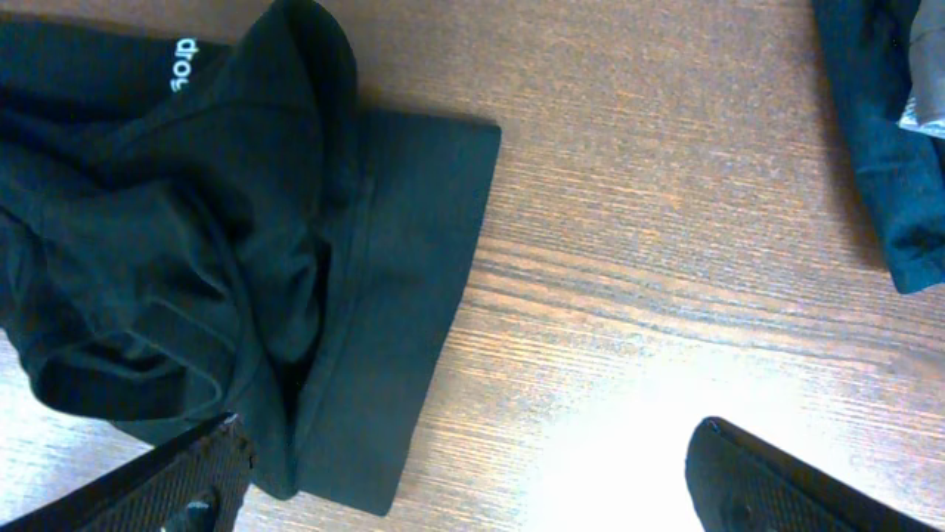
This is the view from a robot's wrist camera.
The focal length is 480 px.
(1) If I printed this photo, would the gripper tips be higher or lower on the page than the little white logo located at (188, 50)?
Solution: Lower.
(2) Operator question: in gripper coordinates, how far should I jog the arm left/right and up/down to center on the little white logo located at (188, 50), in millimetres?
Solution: Left by 145 millimetres, then up by 70 millimetres.
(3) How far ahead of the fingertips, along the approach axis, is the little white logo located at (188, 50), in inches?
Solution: 7.6 inches.
